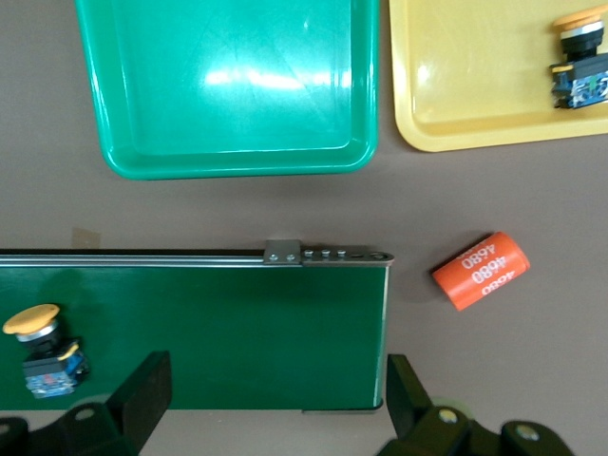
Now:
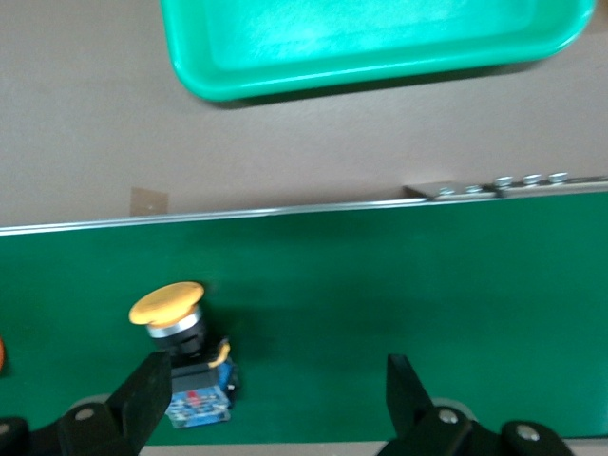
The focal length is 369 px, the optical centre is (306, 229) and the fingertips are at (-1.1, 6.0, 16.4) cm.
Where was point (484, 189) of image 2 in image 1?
[298, 257]
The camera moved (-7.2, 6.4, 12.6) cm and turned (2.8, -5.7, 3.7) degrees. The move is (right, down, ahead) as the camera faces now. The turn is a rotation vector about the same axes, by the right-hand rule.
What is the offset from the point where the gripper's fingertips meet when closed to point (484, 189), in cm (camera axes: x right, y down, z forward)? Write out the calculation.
Same point in image 1: (298, 257)
Lens distortion: small
Corrected for the turn = (298, 257) rotated by (-2.8, 5.7, -3.7) degrees = (337, 275)
Shift in x = 337 − 484 = -147 px
Pixels from centre = 337 − 306 = 31 px
Depth = (focal length × move right − pixels from centre × move ahead) ÷ shift = (369 × (-7.2) − 31 × 12.6) ÷ (-147) = (-2656.8 − 390.6) ÷ (-147) = -3047.4 ÷ (-147) = 20.7 cm
Right of the camera = (x − centre x) × depth ÷ focal length = (484 − 306) × 20.7 ÷ 369 = 10.0 cm
Down from the camera = (y − centre y) × depth ÷ focal length = (189 − 229) × 20.7 ÷ 369 = -2.2 cm
Offset = (right, down, depth) − fingertips = (10.0, -2.2, 20.7) − (-1.1, 6.0, 16.4) = (11.1, -8.2, 4.3) cm
Between the fingers? no
